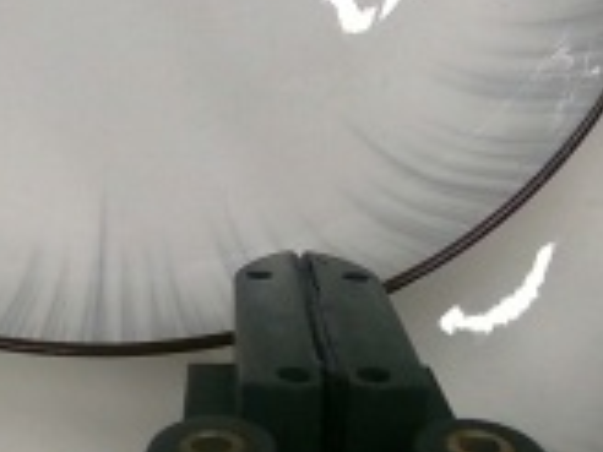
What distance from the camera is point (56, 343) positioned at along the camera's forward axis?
0.390 ft

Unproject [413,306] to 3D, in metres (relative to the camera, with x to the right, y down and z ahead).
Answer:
(0.018, 0.014, 0.136)

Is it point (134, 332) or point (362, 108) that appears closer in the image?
point (134, 332)

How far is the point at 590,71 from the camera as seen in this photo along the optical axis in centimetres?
14.2

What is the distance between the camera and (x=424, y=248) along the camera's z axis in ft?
0.44

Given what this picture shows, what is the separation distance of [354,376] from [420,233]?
65 mm

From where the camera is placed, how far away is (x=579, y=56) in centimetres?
14.7

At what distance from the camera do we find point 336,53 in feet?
0.57

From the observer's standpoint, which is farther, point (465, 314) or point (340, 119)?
point (340, 119)

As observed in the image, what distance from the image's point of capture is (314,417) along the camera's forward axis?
0.08 meters

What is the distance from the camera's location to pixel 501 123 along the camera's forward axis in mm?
150

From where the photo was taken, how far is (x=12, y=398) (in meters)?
0.12

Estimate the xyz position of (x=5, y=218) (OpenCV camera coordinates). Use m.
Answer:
(-0.055, -0.001, 0.144)

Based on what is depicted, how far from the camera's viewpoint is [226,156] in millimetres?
161

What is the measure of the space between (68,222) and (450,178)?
0.230ft

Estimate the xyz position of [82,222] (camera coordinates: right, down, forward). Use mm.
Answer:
(-41, -1, 147)

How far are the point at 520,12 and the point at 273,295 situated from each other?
3.78 inches

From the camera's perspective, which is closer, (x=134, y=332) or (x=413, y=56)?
(x=134, y=332)

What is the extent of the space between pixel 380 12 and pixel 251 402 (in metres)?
0.12

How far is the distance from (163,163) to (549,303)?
0.08 metres

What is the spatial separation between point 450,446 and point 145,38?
4.95 inches
